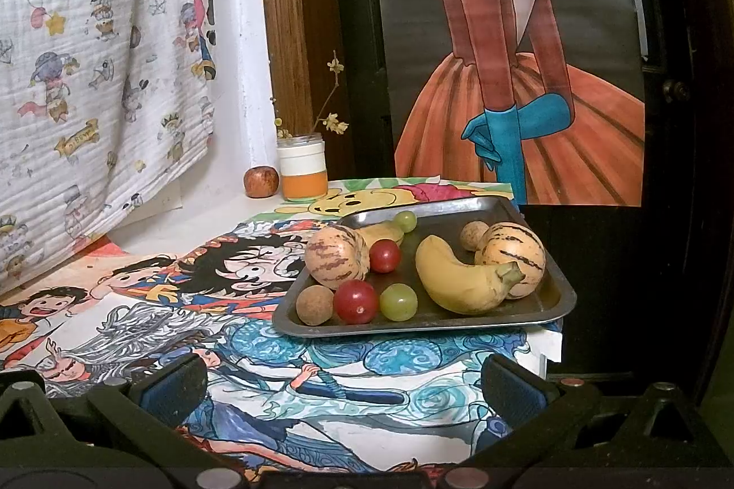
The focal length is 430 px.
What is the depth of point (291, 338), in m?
0.283
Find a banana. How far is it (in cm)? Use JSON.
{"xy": [458, 281], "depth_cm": 25.8}
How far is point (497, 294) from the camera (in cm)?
24.1
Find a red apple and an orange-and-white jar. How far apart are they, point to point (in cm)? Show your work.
Red apple: pixel (261, 181), depth ≈ 75.8 cm
Orange-and-white jar: pixel (304, 168), depth ≈ 69.5 cm
Gap across the image ≈ 8.4 cm
Depth gap = 75.8 - 69.5 = 6.3 cm
Distance = √(gap across the image² + depth gap²) = √(8.4² + 6.3²) = 10.5 cm
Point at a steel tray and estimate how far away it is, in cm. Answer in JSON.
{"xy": [538, 315], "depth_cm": 23.4}
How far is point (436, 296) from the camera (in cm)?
27.7
